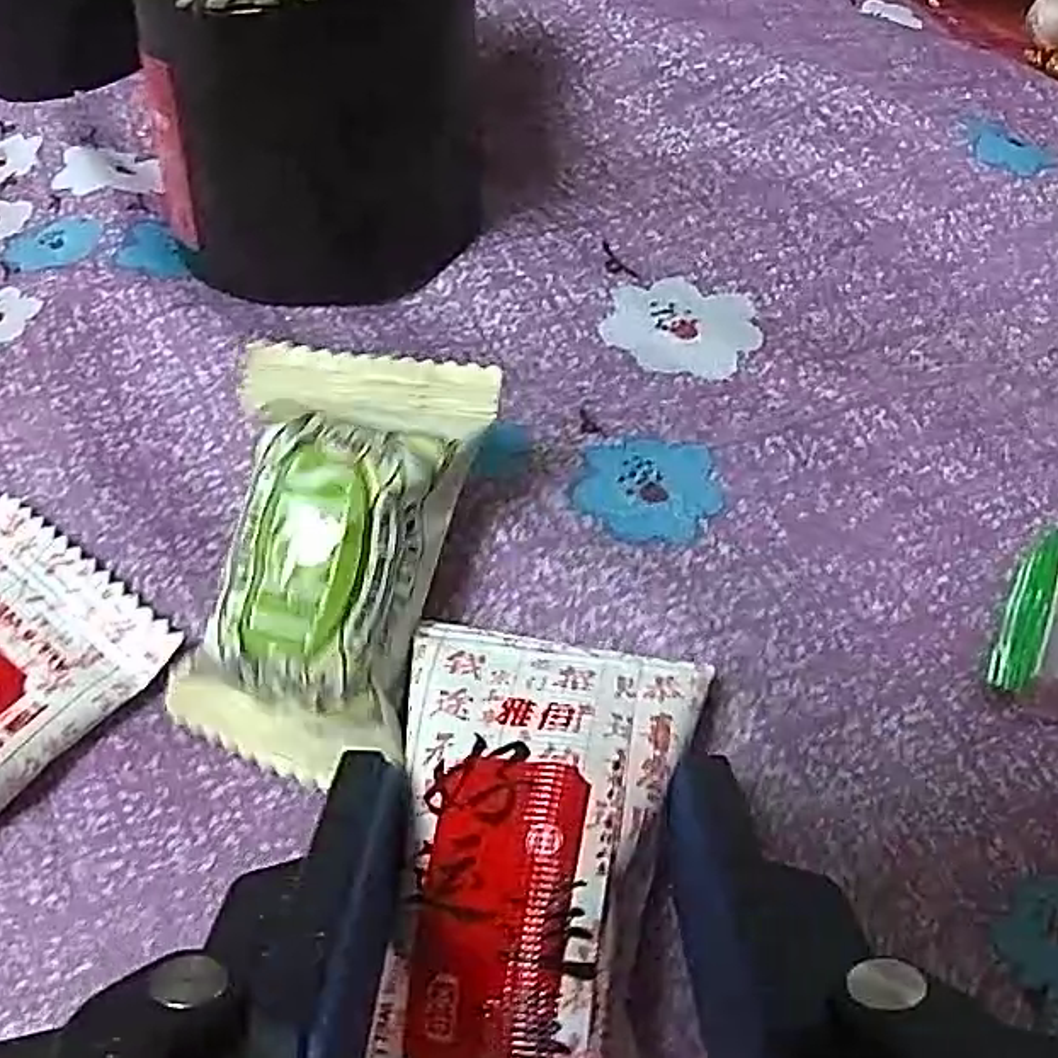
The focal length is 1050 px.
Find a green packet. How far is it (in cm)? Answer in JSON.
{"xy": [359, 453], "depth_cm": 13.0}
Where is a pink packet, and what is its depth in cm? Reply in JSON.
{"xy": [19, 645], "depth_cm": 12.9}
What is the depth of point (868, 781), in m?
0.130
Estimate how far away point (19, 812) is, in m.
0.122
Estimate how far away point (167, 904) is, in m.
0.117
